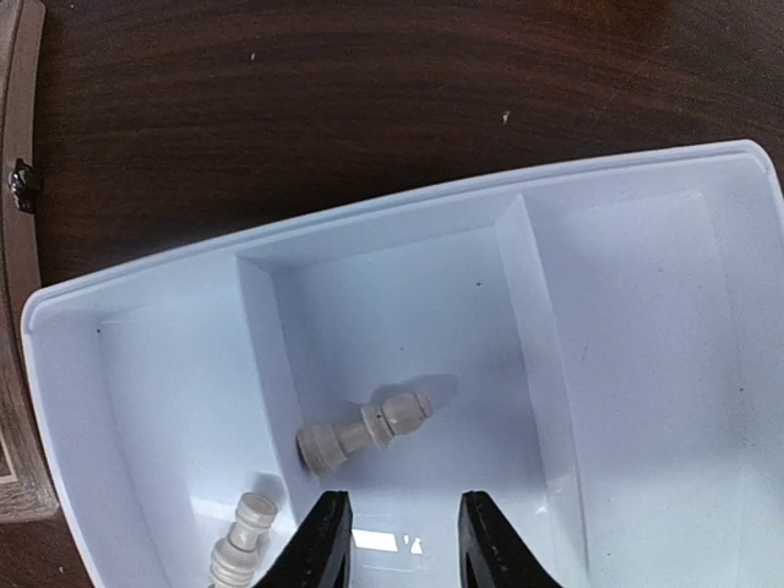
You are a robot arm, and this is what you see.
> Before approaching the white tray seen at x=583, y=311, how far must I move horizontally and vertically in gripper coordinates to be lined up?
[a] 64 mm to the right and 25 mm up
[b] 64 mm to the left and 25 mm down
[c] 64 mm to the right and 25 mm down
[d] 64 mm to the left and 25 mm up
a
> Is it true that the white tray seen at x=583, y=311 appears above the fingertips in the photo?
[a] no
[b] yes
b
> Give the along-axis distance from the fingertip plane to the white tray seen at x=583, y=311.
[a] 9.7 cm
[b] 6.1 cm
b
